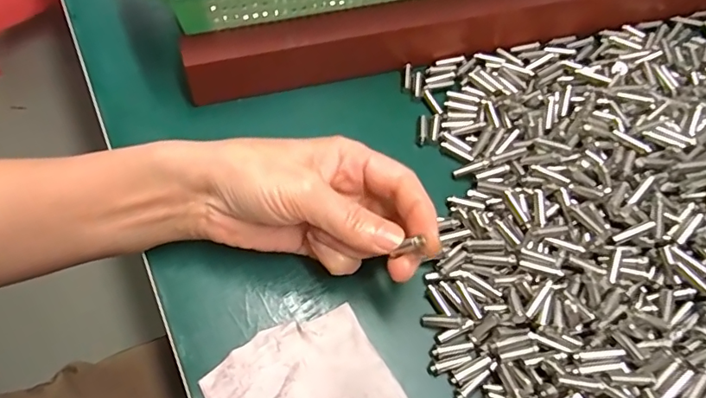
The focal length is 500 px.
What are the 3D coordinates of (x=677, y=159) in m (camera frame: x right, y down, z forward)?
(0.172, -0.021, 0.293)

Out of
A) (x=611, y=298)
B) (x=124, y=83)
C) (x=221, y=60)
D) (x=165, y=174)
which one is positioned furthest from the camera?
(x=124, y=83)

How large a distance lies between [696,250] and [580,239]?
2.36 inches

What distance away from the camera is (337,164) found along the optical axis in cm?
24.7

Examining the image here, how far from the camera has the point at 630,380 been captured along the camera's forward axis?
0.240 meters

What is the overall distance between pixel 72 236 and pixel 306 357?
138 mm

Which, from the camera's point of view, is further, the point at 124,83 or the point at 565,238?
the point at 124,83

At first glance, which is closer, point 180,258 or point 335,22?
point 180,258

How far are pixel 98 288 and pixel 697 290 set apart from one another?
20.22 inches

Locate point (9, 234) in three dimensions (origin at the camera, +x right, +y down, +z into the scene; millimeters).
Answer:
(-179, 18, 241)

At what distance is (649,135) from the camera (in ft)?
0.981

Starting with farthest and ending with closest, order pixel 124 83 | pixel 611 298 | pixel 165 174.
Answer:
pixel 124 83 → pixel 611 298 → pixel 165 174

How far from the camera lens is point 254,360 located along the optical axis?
0.241 m

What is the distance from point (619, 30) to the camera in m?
0.378

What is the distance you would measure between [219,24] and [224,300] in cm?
16.8

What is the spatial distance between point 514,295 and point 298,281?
10.9 centimetres

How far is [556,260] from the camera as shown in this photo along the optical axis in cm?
26.8

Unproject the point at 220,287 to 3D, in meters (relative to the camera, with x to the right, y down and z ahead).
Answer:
(-0.072, 0.048, 0.262)

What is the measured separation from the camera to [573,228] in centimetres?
27.8

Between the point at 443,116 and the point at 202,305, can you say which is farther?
the point at 443,116

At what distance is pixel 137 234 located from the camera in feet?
0.819

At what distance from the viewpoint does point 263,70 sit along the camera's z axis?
0.315 m
